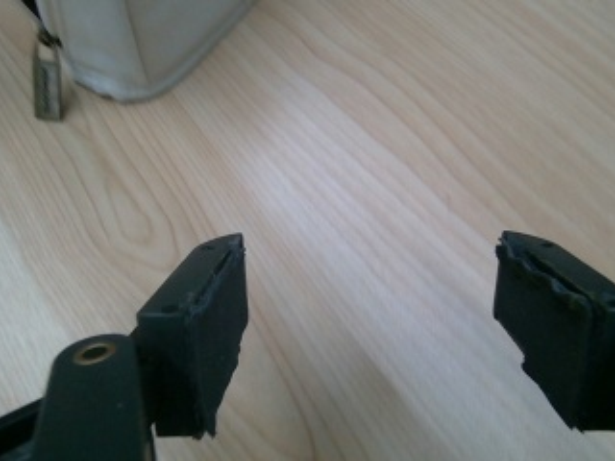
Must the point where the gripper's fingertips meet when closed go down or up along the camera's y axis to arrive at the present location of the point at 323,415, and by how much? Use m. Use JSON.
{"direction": "down", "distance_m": 0.050}

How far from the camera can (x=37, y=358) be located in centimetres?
12.8

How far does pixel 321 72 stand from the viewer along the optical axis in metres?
0.20

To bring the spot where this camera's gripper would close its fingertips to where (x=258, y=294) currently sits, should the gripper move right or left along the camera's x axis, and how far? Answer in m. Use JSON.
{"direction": "left", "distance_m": 0.033}

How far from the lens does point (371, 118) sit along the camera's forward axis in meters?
0.19

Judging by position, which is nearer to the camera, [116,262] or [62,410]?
[62,410]

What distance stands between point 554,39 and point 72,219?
10.23 inches

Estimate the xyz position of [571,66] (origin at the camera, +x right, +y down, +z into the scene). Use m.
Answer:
(0.146, -0.091, 0.219)

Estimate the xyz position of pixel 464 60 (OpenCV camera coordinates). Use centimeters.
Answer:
(8.2, -8.9, 21.2)

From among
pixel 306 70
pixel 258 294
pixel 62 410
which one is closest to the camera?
pixel 62 410

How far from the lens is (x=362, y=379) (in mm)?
132

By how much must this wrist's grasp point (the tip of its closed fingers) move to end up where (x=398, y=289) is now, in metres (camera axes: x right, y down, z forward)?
(0.016, 0.015, 0.036)

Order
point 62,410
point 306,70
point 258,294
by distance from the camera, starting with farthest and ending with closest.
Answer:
1. point 306,70
2. point 258,294
3. point 62,410

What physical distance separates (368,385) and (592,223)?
121mm

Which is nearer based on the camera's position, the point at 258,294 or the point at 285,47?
the point at 258,294

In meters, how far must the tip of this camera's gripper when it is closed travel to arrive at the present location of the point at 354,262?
0.04

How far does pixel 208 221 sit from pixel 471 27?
0.18m

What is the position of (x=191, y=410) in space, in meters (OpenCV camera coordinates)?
(-0.019, 0.029, 0.069)

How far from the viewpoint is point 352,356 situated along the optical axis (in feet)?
0.44

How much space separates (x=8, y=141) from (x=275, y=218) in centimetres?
10.4

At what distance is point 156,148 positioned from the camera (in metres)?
0.17

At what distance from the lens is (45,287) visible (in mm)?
138

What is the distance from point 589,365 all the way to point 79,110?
188 mm

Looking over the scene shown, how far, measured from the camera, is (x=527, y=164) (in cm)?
18.2

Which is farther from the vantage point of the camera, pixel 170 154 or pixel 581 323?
pixel 170 154

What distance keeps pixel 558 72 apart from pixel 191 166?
0.645 ft

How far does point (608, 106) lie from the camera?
206 mm
